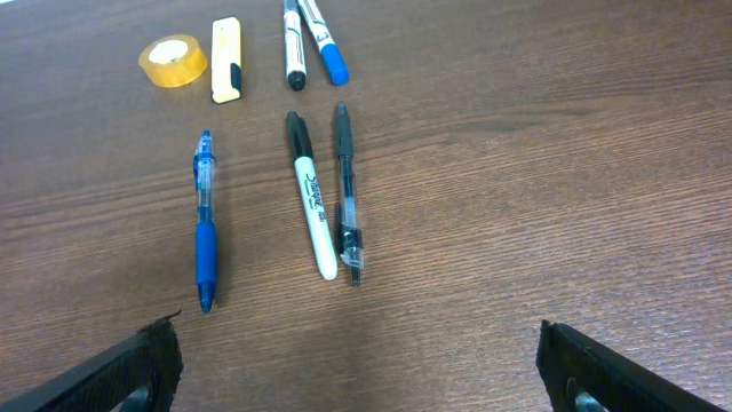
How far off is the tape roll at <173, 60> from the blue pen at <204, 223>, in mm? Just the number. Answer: 180
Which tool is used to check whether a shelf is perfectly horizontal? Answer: A spirit level
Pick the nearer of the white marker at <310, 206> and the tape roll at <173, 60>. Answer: white marker
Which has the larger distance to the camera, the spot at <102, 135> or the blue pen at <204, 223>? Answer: spot at <102, 135>
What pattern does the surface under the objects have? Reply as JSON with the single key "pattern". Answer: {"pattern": "wood grain"}
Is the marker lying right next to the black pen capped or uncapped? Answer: Capped
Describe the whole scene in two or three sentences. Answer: Several pens and markers lie on a brown wooden surface, along with a roll of yellow tape and a small pale yellow and white item with a black part. The items are gathered in the left half and towards the top, leaving the right side clear. Two dark gripper fingers reach in from the bottom corners.
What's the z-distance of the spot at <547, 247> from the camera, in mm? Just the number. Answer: 201
